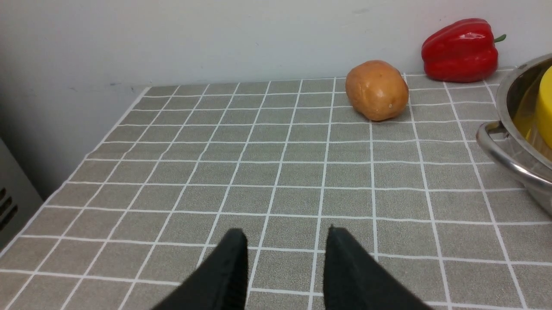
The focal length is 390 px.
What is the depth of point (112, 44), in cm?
59.1
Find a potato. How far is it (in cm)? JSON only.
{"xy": [376, 88], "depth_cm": 42.9}
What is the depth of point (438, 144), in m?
0.409
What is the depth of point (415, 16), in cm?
50.7
